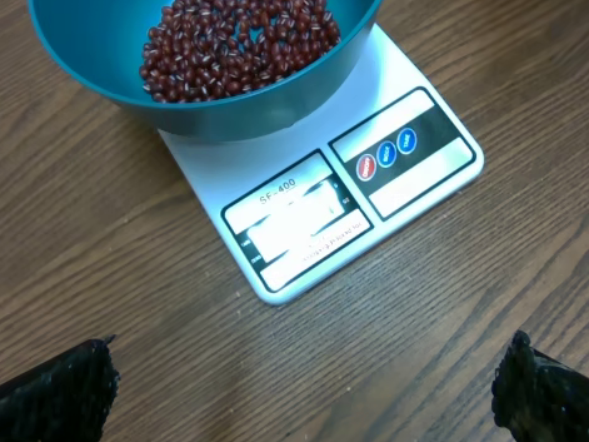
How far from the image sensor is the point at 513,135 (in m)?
0.25

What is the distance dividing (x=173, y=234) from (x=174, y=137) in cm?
5.9

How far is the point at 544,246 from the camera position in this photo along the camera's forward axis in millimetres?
224

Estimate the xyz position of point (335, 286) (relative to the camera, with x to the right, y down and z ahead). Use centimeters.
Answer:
(2.4, 3.7, 23.1)

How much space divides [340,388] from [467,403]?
2.58 inches

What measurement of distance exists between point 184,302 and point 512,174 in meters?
0.21

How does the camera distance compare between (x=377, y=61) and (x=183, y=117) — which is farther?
(x=377, y=61)

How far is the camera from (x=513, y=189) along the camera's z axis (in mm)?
236

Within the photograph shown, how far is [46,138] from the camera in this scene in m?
0.28

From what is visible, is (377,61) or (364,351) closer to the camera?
(364,351)

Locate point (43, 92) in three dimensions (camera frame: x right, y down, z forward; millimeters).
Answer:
(-180, -92, 297)

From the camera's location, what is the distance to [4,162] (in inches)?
11.10

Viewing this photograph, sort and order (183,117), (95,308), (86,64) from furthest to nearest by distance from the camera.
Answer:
(95,308)
(86,64)
(183,117)

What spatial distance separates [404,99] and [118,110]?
192 millimetres

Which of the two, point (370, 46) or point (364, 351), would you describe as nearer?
point (364, 351)

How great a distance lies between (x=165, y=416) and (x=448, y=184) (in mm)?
201

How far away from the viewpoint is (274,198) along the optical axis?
0.23 metres

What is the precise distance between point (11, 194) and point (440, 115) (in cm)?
27.8

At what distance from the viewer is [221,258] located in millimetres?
243

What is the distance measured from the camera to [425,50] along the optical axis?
27.1 centimetres

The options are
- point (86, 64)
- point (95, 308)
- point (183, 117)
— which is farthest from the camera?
point (95, 308)

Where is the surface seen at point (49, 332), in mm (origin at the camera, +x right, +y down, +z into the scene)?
(-143, 65, 242)

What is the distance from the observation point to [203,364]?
22.6 cm
